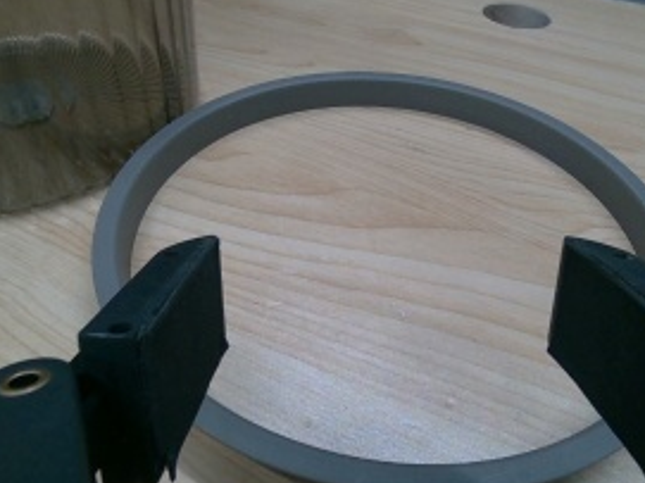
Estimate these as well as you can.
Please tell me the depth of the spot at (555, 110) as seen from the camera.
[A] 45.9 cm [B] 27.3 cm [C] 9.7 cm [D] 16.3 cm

[B]

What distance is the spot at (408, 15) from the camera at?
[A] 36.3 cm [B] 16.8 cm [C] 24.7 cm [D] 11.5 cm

[A]

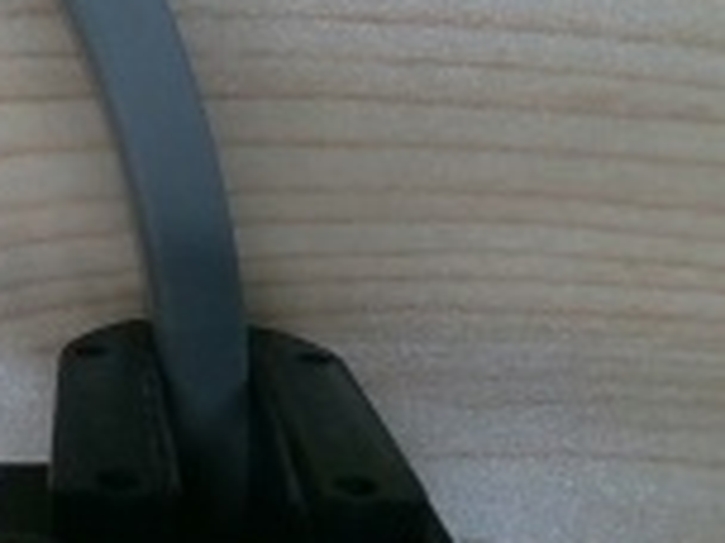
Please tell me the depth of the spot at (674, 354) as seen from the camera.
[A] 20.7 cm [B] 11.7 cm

[B]

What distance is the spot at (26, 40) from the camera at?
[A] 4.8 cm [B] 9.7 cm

[B]

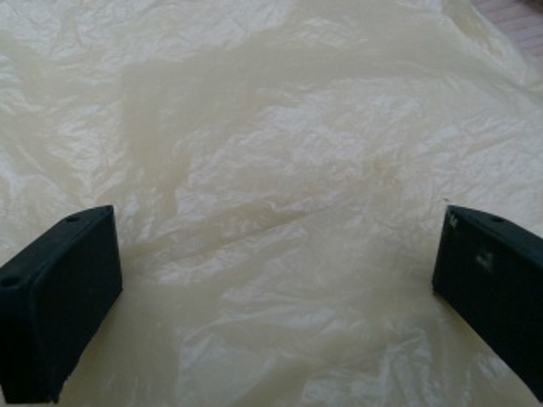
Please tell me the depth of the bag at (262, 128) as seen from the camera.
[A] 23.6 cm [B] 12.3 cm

[B]

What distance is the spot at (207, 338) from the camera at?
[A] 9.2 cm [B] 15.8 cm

[A]

